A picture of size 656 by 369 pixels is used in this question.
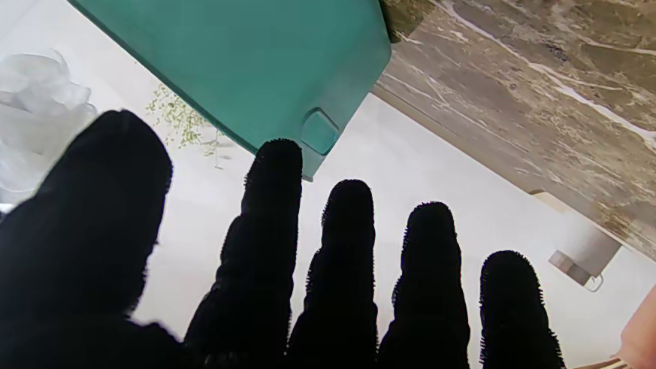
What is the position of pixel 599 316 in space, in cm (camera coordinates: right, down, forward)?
(32.2, 15.6, 51.5)

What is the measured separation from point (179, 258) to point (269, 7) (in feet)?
1.70

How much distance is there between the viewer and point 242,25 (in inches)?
10.66

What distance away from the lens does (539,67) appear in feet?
0.82

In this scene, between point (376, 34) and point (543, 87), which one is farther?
point (376, 34)

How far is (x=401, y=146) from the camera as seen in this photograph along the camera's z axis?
0.63 meters

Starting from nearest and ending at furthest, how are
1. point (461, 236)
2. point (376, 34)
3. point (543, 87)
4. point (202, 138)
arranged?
point (543, 87) < point (376, 34) < point (461, 236) < point (202, 138)

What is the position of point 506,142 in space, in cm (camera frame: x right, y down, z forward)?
(17.6, -4.3, 41.5)

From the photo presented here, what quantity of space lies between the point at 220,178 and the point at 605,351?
0.57 meters

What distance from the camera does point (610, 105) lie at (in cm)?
23.9

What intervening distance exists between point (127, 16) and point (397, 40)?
221 mm

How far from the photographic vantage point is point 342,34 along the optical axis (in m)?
0.29

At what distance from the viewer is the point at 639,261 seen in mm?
519

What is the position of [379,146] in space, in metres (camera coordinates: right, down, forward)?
(0.079, -0.059, 0.635)

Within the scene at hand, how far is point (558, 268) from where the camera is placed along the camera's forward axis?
539 mm

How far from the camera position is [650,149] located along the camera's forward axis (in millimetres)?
256

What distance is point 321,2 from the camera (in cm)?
27.0

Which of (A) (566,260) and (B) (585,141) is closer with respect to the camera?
(B) (585,141)

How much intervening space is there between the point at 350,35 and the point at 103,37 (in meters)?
0.71

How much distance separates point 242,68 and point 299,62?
0.04m

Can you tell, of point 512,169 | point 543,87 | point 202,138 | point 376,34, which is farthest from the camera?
point 202,138

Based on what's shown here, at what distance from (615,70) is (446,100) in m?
0.21

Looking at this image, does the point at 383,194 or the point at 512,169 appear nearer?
the point at 512,169
